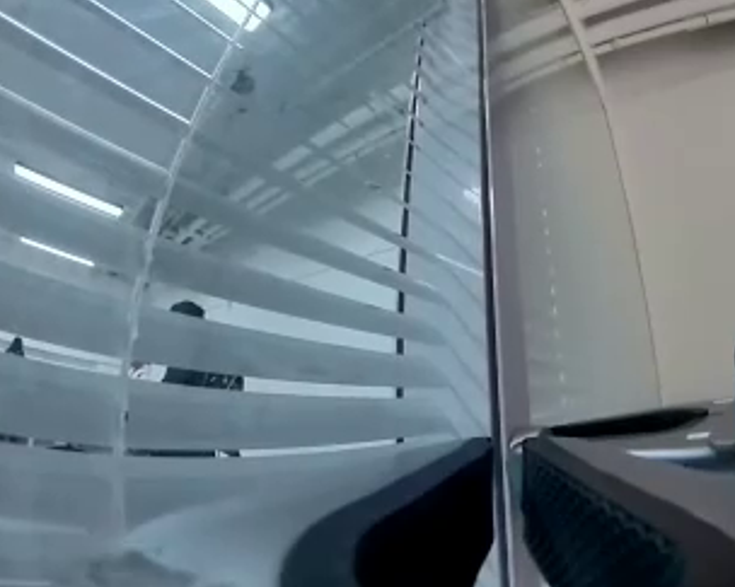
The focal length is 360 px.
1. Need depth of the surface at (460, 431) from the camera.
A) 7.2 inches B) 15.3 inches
A) 7.2 inches
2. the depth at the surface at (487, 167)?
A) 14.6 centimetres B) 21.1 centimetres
B) 21.1 centimetres
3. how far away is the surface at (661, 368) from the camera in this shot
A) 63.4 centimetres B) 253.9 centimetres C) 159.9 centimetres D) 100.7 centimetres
D) 100.7 centimetres
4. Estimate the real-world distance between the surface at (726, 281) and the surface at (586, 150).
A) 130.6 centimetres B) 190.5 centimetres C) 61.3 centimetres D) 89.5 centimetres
D) 89.5 centimetres
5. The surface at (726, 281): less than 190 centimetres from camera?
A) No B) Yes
B) Yes
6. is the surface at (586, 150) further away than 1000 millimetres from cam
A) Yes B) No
B) No
